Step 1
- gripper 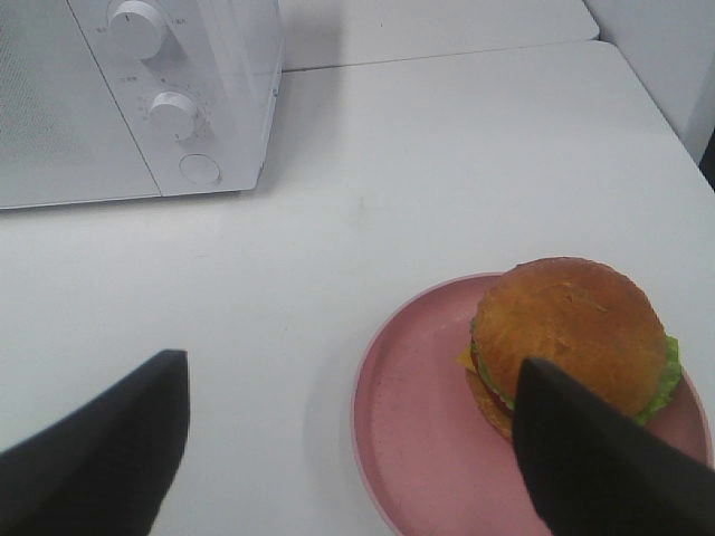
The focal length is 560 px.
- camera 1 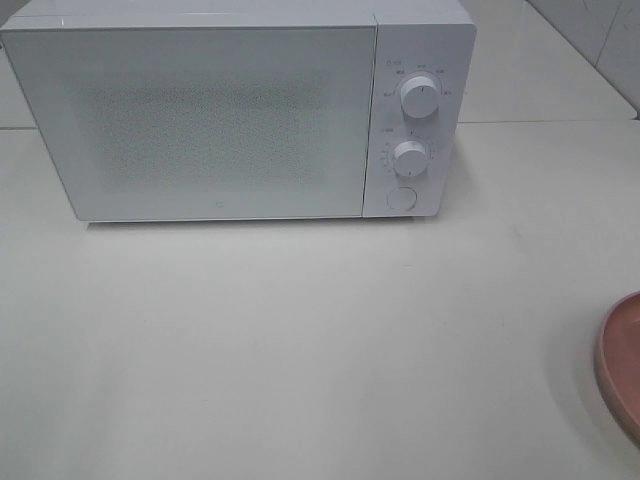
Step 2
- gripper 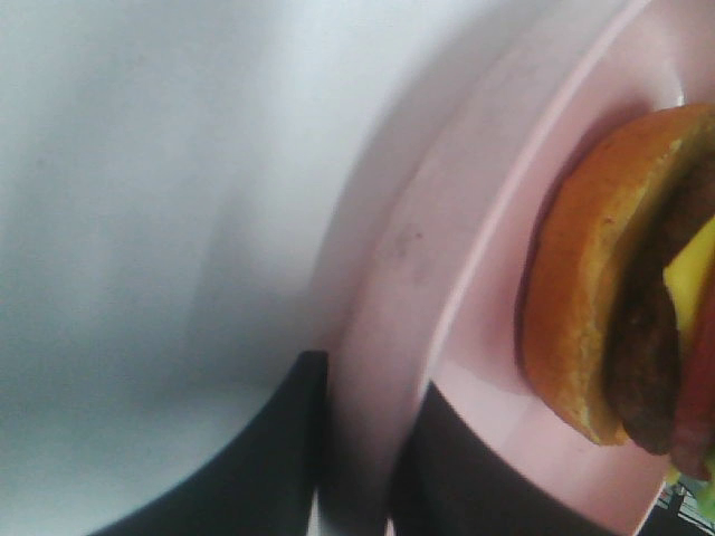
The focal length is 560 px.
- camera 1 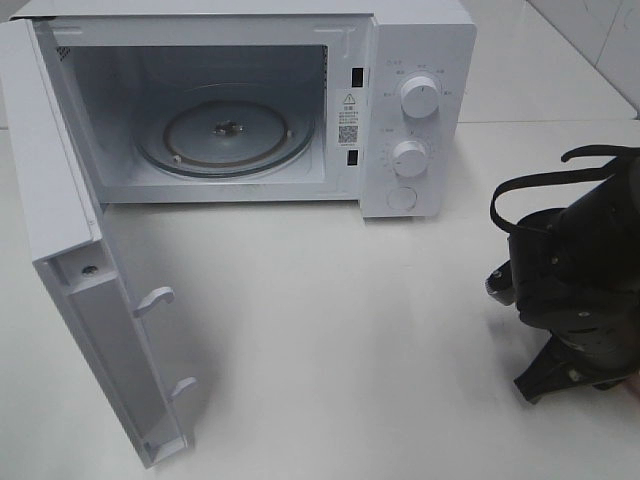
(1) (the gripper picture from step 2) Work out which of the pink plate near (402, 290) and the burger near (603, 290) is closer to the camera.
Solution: the pink plate
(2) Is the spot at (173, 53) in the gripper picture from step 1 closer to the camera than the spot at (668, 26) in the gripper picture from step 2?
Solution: nope
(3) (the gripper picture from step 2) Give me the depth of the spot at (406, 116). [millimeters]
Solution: 124 mm
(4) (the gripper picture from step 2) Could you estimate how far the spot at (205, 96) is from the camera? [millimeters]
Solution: 94 mm
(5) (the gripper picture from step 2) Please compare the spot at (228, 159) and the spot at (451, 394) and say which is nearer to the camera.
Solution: the spot at (228, 159)
